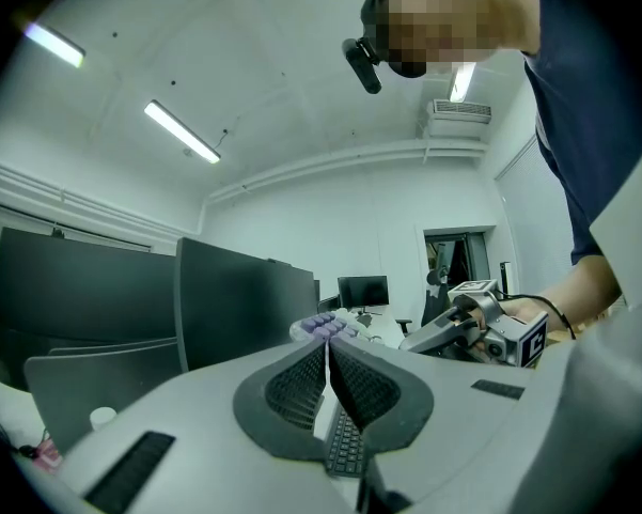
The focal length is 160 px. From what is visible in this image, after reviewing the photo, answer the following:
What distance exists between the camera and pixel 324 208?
233.5 centimetres

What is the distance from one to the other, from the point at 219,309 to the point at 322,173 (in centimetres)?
265.9

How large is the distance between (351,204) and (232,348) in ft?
7.473

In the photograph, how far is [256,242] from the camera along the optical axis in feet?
8.468

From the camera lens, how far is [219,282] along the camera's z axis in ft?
0.713

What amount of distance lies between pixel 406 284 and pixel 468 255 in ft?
3.672

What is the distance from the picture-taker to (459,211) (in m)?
1.772

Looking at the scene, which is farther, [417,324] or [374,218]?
[374,218]

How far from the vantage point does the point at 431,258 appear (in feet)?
7.168

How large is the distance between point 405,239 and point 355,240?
66.0 cm

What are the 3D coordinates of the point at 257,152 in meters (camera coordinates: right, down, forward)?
(-1.081, -1.801, 2.406)

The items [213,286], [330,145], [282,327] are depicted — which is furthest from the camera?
[330,145]

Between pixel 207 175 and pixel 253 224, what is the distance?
4.710ft

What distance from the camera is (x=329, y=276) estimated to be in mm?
2149

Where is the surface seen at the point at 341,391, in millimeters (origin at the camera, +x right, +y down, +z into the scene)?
(12, 83, 82)

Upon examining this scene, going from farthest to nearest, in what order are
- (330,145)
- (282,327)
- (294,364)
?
1. (330,145)
2. (282,327)
3. (294,364)

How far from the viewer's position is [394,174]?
6.935 ft

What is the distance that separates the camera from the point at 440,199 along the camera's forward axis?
187.5 centimetres

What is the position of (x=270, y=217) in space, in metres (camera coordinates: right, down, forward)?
(-0.831, -0.658, 2.581)

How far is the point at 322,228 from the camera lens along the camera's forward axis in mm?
2294

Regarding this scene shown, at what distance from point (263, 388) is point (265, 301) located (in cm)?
28.9

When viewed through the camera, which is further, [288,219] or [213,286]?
[288,219]

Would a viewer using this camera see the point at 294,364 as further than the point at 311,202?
No
